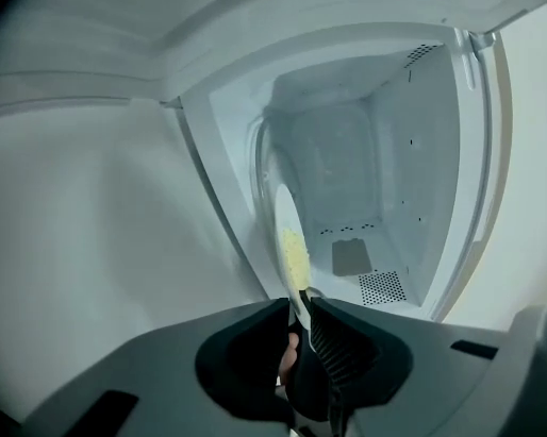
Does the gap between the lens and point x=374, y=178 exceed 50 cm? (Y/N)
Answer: N
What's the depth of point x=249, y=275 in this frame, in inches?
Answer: 7.8 in
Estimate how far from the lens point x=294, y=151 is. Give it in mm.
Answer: 324 mm
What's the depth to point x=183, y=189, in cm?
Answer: 13.1 cm
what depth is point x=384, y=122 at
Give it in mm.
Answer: 216 mm
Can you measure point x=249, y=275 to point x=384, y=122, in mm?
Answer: 330 mm
